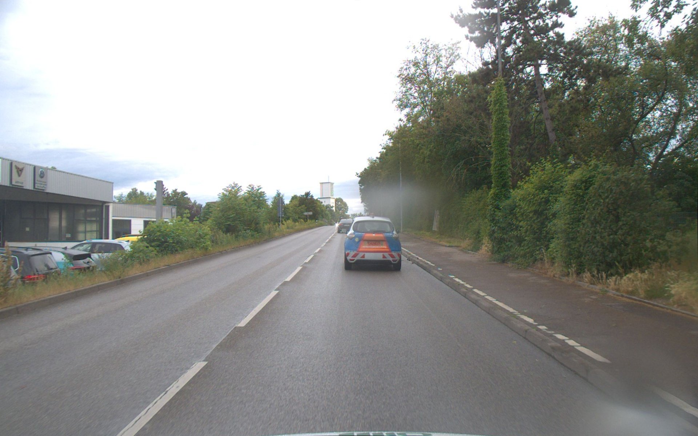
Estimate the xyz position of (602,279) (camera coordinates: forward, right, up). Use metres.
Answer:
(11.53, 4.86, -1.22)

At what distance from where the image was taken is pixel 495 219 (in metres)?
18.7

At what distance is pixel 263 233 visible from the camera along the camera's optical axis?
41.5m

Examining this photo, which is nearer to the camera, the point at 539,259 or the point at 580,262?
the point at 580,262

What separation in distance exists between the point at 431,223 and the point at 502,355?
134ft

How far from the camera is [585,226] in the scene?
12.1m

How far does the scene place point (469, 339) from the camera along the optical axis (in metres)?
7.49

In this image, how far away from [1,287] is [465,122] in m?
27.0

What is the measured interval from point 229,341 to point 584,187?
8620mm

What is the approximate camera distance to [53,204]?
3885 centimetres

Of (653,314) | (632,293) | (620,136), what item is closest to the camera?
(653,314)

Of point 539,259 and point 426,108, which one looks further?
point 426,108

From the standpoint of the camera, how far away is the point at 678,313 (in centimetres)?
828

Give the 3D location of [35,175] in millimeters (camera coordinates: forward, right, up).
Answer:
(33756, -18384, 2123)

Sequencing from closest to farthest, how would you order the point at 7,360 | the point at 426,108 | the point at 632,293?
1. the point at 7,360
2. the point at 632,293
3. the point at 426,108

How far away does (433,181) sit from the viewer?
1655 inches

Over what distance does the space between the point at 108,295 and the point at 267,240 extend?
26.0 meters

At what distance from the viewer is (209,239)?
2658 cm

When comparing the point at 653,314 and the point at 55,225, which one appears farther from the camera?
the point at 55,225

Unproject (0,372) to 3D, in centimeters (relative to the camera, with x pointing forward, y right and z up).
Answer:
(590, -356, -151)

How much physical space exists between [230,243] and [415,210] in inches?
1329

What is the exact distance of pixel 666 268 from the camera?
35.4 ft

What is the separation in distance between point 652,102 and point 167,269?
21711 mm
